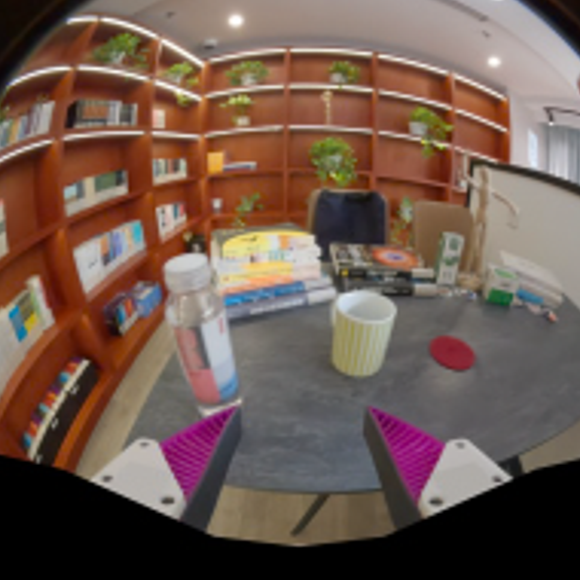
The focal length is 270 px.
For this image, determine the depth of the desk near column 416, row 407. About 29.0 centimetres from the camera.
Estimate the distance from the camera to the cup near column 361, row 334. 31.5 centimetres from the camera.
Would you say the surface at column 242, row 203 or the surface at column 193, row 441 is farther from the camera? The surface at column 242, row 203 is more distant.
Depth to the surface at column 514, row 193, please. 82.8 centimetres from the camera.
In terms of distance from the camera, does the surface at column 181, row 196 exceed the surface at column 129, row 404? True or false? true
